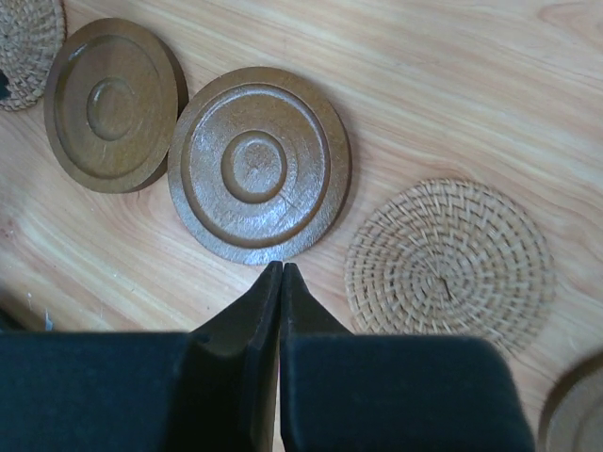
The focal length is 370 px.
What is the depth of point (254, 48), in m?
0.209
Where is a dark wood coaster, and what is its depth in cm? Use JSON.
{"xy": [572, 413], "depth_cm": 16.6}
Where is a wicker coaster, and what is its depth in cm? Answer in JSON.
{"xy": [448, 259], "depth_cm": 18.1}
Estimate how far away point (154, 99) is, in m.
0.223
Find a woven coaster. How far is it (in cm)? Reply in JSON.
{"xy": [32, 24], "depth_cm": 25.6}
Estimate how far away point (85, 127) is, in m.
0.243
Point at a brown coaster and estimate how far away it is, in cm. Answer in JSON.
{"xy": [258, 173], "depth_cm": 20.7}
